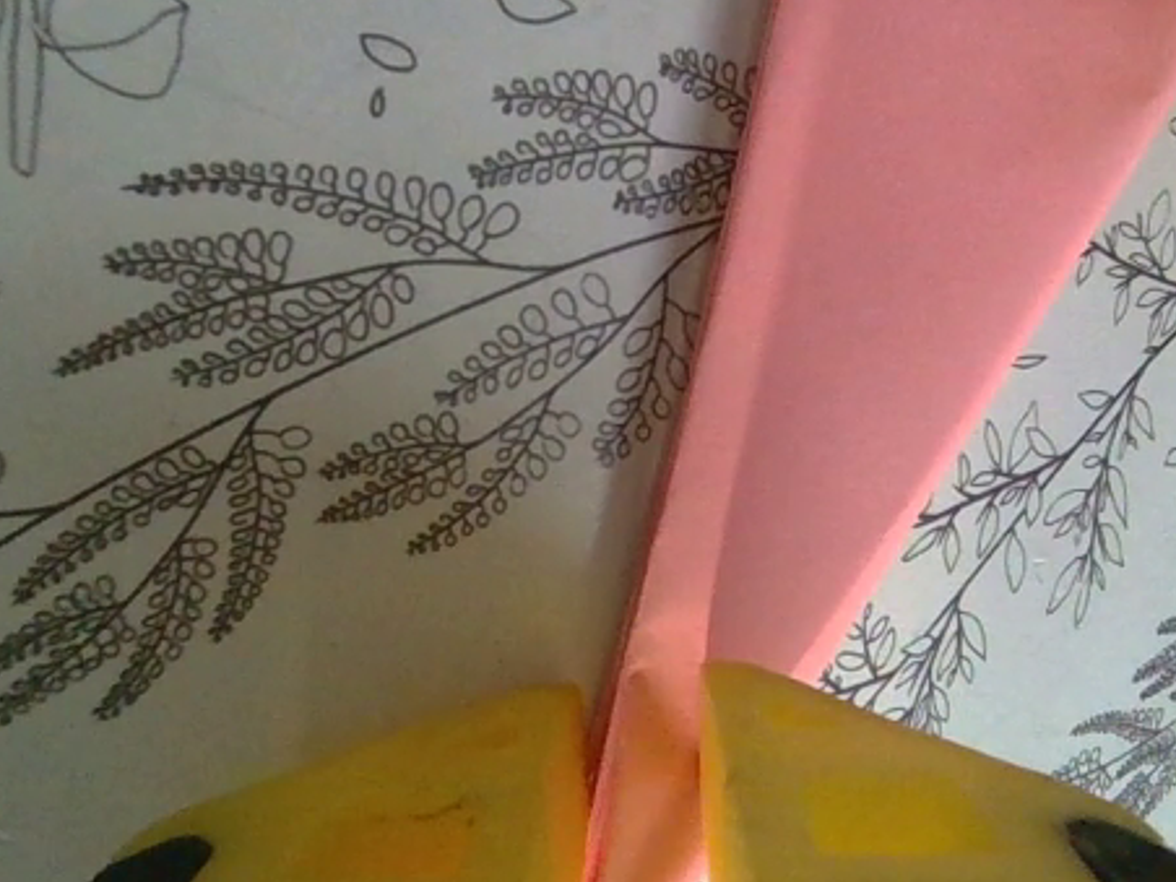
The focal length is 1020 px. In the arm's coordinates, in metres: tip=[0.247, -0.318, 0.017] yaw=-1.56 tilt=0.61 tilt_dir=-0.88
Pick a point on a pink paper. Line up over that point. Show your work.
Pink paper: pixel (984, 40)
Where the gripper would land: (627, 712)
Offset right in the picture: about 0.040 m
Offset up in the picture: about 0.065 m
Picture right, in the arm's axes = (cos(yaw), sin(yaw)) = (cos(-1.56), sin(-1.56)) = (0.011, -1.000)
Picture up, in the arm's axes = (-sin(yaw), cos(yaw)) = (1.000, 0.011)
Move = offset right * picture right + offset up * picture up = 0.040 * (0.011, -1.000) + 0.065 * (1.000, 0.011) = (0.065, -0.039) m
Target = tip + move = (0.247, -0.318) + (0.065, -0.039) = (0.312, -0.357) m
Distance to move = sqrt(0.065^2 + (-0.039)^2) = 0.076 m
Already lined up (within 0.02 m)? 0.076 >= 0.02, so no
